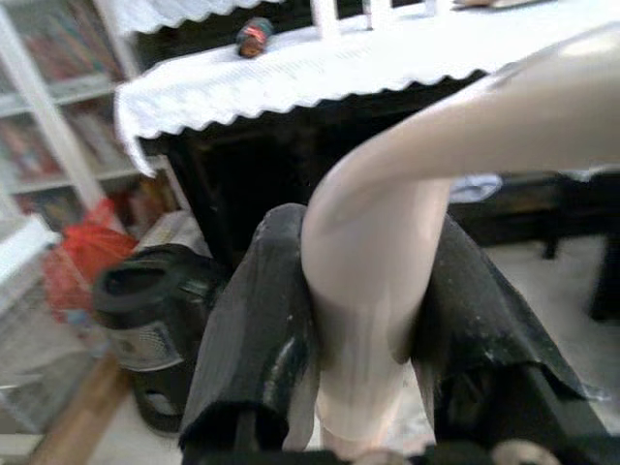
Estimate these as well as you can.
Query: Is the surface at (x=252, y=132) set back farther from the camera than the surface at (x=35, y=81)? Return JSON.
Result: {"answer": false}
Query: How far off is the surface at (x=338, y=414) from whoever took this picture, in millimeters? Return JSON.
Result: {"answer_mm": 87}
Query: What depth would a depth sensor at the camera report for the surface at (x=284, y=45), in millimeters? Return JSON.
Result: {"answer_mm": 806}
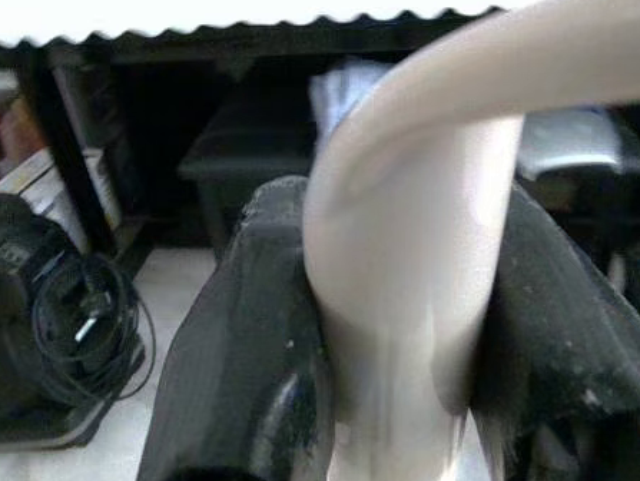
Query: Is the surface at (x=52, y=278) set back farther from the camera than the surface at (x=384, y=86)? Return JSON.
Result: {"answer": true}
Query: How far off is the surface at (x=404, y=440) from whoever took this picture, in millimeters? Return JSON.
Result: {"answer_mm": 78}
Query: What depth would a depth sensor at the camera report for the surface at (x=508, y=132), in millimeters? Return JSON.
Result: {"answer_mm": 66}
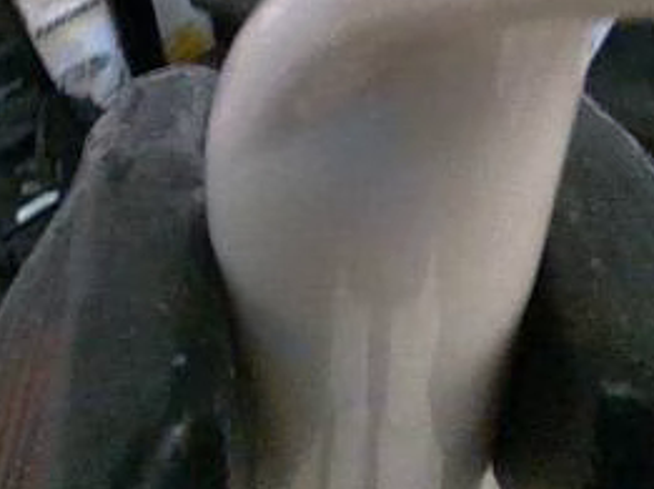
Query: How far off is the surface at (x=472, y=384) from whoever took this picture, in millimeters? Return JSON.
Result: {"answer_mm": 71}
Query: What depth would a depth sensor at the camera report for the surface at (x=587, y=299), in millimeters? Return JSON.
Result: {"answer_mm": 66}
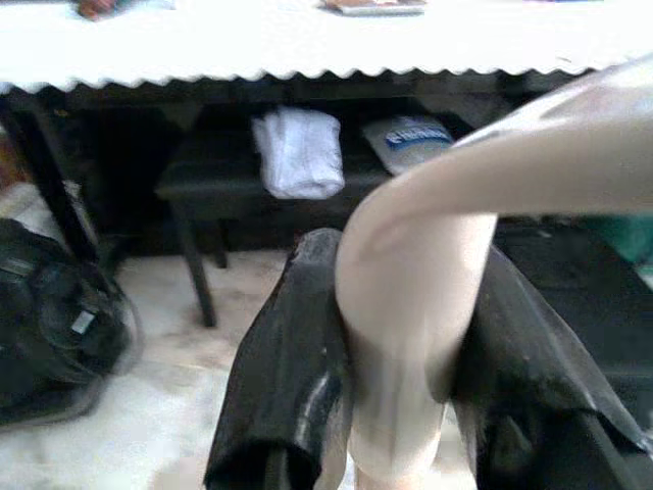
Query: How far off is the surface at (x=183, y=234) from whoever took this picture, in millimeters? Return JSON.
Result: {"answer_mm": 901}
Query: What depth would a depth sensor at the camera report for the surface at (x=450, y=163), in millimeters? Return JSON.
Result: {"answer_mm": 66}
